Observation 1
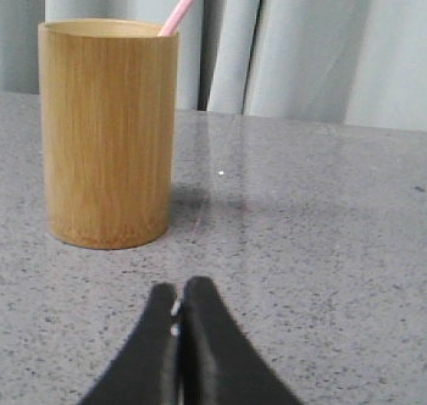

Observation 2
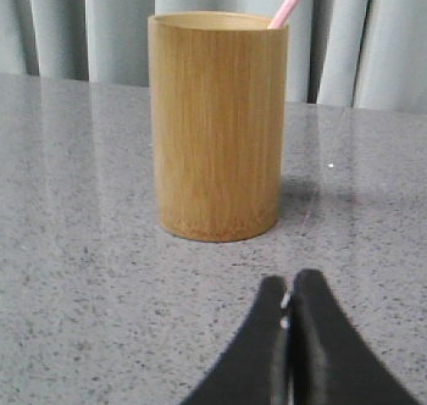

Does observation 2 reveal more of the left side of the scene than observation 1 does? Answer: yes
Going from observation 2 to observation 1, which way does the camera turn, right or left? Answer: right
